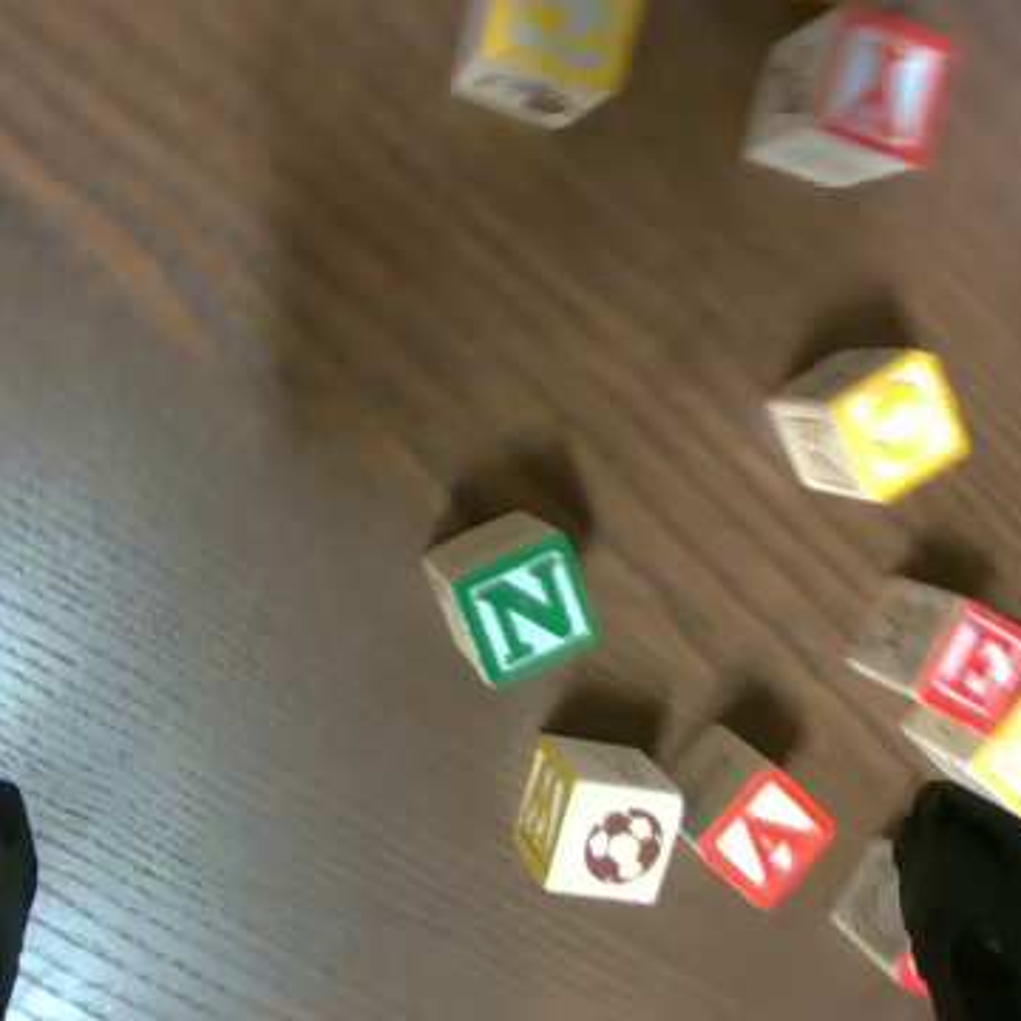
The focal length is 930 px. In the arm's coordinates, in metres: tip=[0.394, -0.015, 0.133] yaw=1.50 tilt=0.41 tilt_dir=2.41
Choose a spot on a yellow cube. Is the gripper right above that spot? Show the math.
Yellow cube: pixel (548, 46)
Going straight down, the gripper lands at: (307, 571)
Gap right in the image ≈ 0.048 m
Gap up in the image ≈ 0.118 m
Image right, in the arm's axes = (cos(yaw), sin(yaw)) = (cos(1.50), sin(1.50)) = (0.071, 0.997)
Image up, in the arm's axes = (-sin(yaw), cos(yaw)) = (-0.997, 0.071)
Move = gap right × image right + gap up × image up = 0.048 × (0.071, 0.997) + 0.118 × (-0.997, 0.071) = (-0.114, 0.056) m
Goal = tip + move = (0.394, -0.015) + (-0.114, 0.056) = (0.280, 0.041) m
Distance to move = √((-0.114)² + 0.056²) = 0.127 m
Lined up (within 0.02 m)? 0.127 ≥ 0.02, so no
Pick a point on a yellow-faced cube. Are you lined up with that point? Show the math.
Yellow-faced cube: pixel (869, 426)
Going straight down, the gripper lands at: (307, 571)
Gap right in the image ≈ 0.133 m
Gap up in the image ≈ 0.037 m
Image right, in the arm's axes = (cos(yaw), sin(yaw)) = (cos(1.50), sin(1.50)) = (0.071, 0.997)
Image up, in the arm's axes = (-sin(yaw), cos(yaw)) = (-0.997, 0.071)
Move = gap right × image right + gap up × image up = 0.133 × (0.071, 0.997) + 0.037 × (-0.997, 0.071) = (-0.027, 0.135) m
Goal = tip + move = (0.394, -0.015) + (-0.027, 0.135) = (0.367, 0.120) m
Distance to move = √((-0.027)² + 0.135²) = 0.138 m
Lined up (within 0.02 m)? 0.138 ≥ 0.02, so no
